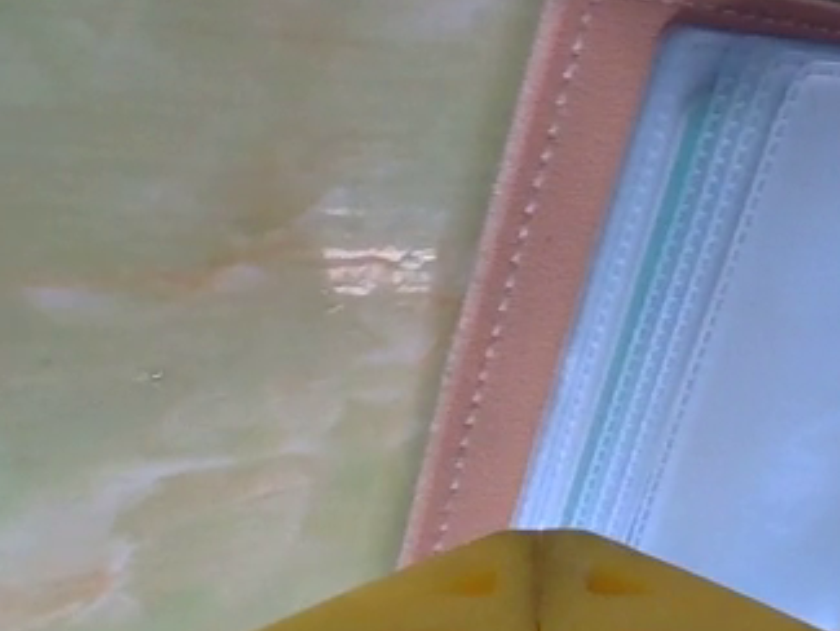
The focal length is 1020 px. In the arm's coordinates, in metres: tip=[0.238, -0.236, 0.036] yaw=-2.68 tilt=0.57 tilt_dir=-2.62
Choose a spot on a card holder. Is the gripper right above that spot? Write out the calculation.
Card holder: pixel (828, 267)
Going straight down, the gripper lands at: (418, 377)
Offset right in the image ≈ 0.048 m
Offset up in the image ≈ 0.006 m
Image right, in the arm's axes = (cos(yaw), sin(yaw)) = (cos(-2.68), sin(-2.68)) = (-0.895, -0.445)
Image up, in the arm's axes = (-sin(yaw), cos(yaw)) = (0.445, -0.895)
Move = offset right * image right + offset up * image up = 0.048 * (-0.895, -0.445) + 0.006 * (0.445, -0.895) = (-0.040, -0.027) m
Goal = tip + move = (0.238, -0.236) + (-0.040, -0.027) = (0.198, -0.263) m
Length of the move = sqrt((-0.040)^2 + (-0.027)^2) = 0.048 m
Lined up (within 0.02 m)? 0.048 >= 0.02, so no
